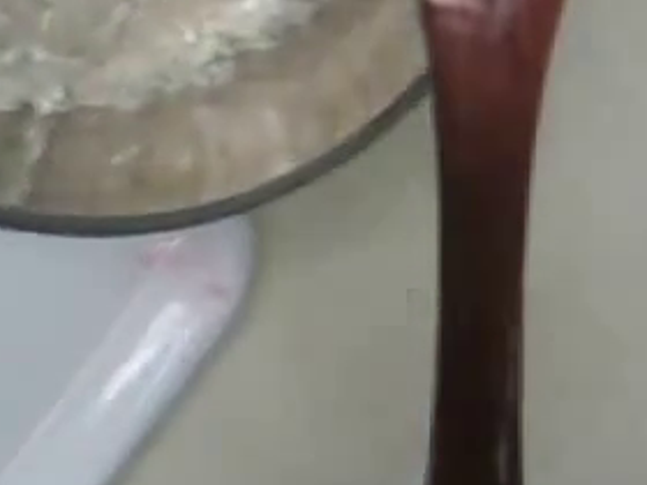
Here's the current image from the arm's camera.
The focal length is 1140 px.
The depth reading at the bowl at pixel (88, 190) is 0.174 metres.
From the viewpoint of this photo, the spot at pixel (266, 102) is 0.196 metres away.
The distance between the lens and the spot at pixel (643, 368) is 0.401 metres.
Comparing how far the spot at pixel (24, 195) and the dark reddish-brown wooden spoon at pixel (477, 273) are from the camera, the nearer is the dark reddish-brown wooden spoon at pixel (477, 273).
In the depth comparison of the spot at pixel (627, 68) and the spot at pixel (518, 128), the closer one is the spot at pixel (518, 128).
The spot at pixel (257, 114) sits 0.195 metres from the camera.
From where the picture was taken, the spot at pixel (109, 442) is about 0.267 metres away.
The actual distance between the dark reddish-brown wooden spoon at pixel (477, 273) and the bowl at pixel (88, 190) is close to 0.091 metres.
